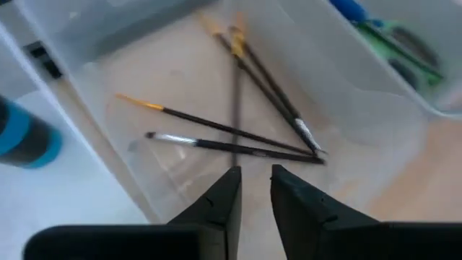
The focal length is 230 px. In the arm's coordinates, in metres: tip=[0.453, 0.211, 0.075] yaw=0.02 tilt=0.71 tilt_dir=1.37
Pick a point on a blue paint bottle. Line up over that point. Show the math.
Blue paint bottle: pixel (26, 137)
Where the gripper would land: (229, 189)
Gap right in the picture ~ -0.125 m
Gap up in the picture ~ 0.023 m
Picture right, in the arm's axes = (cos(yaw), sin(yaw)) = (cos(0.02), sin(0.02)) = (1.000, 0.020)
Picture up, in the arm's axes = (-sin(yaw), cos(yaw)) = (-0.020, 1.000)
Move = gap right * picture right + gap up * picture up = -0.125 * (1.000, 0.020) + 0.023 * (-0.020, 1.000) = (-0.125, 0.021) m
New position = tip + move = (0.453, 0.211) + (-0.125, 0.021) = (0.328, 0.232) m
Length of the move = sqrt((-0.125)**2 + 0.021**2) = 0.127 m
Lined up before moving (within 0.02 m)? 0.127 >= 0.02, so no
